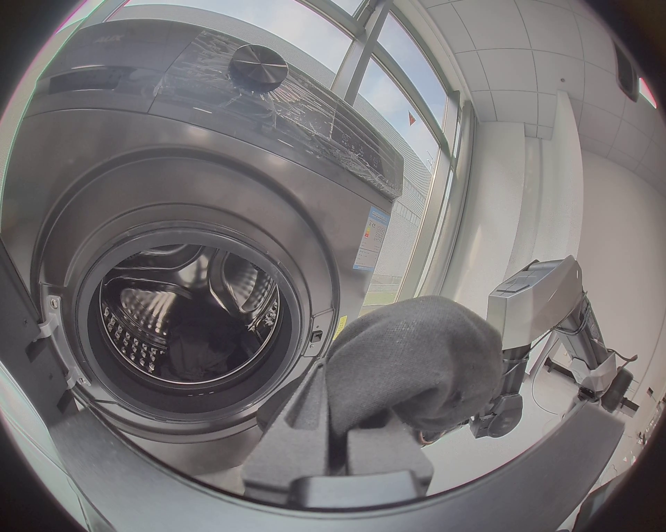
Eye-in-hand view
Input: farther from camera: the point at (169, 253) or the point at (429, 258)?
Output: The point at (429, 258).
Input: Looking from the camera, how much further away is the point at (417, 148) than the point at (282, 356)?
Output: 110.7 cm.
Input: What's the spatial distance between the point at (417, 148) and the point at (429, 258)?
Output: 117.0 cm.
